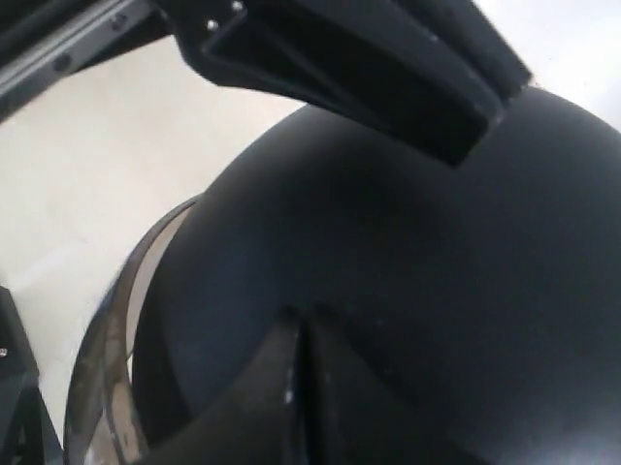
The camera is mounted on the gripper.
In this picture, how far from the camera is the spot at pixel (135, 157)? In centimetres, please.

64.1 centimetres

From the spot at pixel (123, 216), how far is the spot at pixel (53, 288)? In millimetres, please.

113 millimetres

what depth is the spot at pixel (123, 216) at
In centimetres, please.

60.1 centimetres

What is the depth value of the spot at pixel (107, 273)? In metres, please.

0.567 metres

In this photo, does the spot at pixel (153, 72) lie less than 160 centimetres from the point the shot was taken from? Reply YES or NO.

YES

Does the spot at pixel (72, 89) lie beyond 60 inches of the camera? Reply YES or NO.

NO

